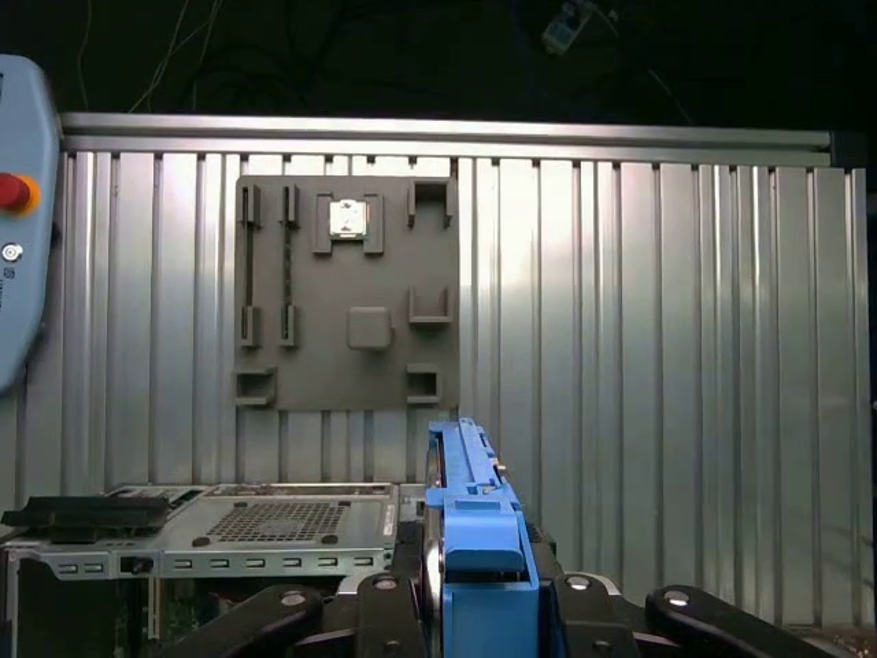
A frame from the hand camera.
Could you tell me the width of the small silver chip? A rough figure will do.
33 millimetres.
